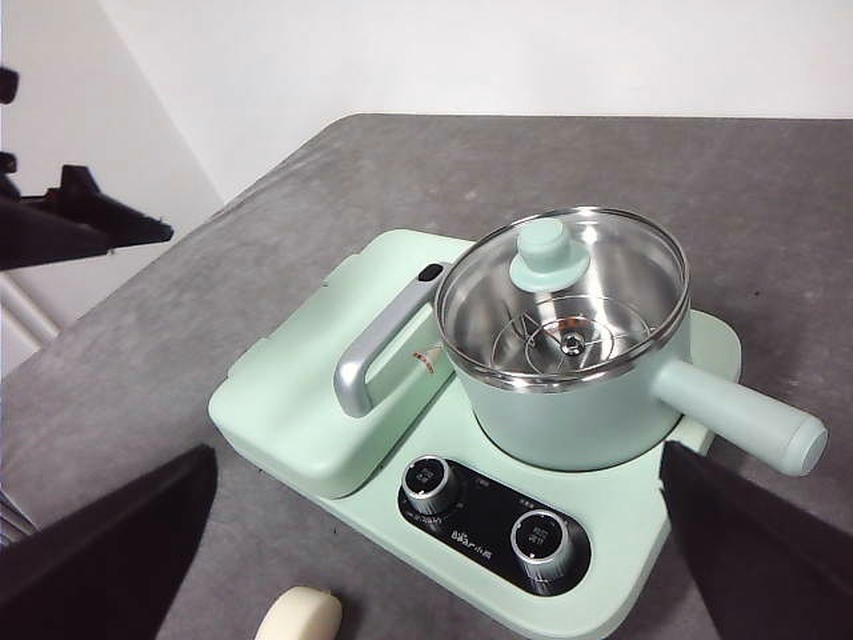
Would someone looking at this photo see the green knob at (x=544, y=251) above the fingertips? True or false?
true
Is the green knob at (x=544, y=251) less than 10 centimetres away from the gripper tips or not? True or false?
false
